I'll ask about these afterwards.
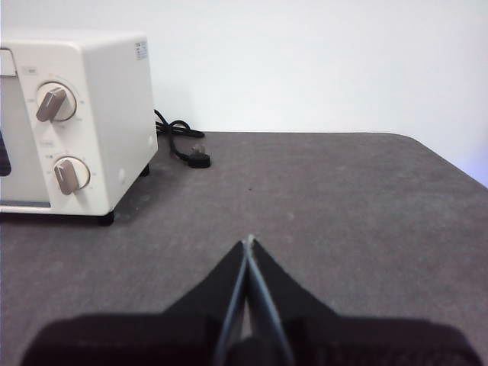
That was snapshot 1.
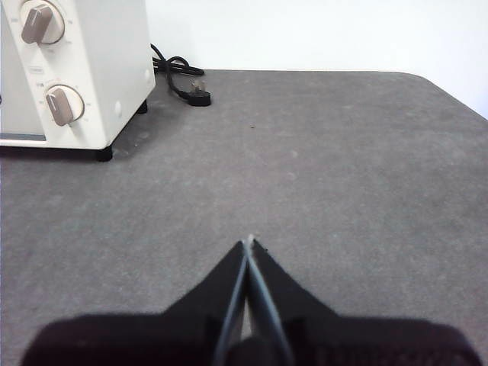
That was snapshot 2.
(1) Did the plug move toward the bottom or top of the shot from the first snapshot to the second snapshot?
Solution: top
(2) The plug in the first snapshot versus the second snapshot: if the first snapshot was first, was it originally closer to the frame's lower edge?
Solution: yes
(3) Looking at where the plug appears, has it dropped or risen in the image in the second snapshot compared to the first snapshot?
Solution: risen
